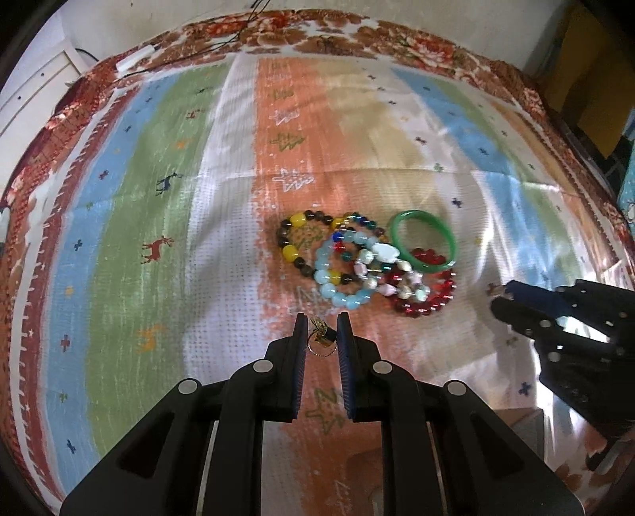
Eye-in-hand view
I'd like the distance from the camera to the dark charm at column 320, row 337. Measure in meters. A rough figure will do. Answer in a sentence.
The estimated depth of the dark charm at column 320, row 337 from the camera is 0.12 m.
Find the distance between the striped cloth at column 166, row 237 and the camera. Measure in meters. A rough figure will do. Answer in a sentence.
The camera's distance to the striped cloth at column 166, row 237 comes out to 0.20 m.
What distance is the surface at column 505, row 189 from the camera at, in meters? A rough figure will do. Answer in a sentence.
The surface at column 505, row 189 is at a depth of 0.29 m.
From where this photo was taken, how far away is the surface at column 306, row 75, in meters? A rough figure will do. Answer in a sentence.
The camera is separated from the surface at column 306, row 75 by 0.37 m.
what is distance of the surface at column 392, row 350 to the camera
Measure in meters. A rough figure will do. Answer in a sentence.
The distance between the lens and the surface at column 392, row 350 is 0.18 m.
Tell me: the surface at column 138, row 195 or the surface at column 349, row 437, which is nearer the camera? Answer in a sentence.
In the comparison between the surface at column 138, row 195 and the surface at column 349, row 437, the closer to the camera is the surface at column 349, row 437.
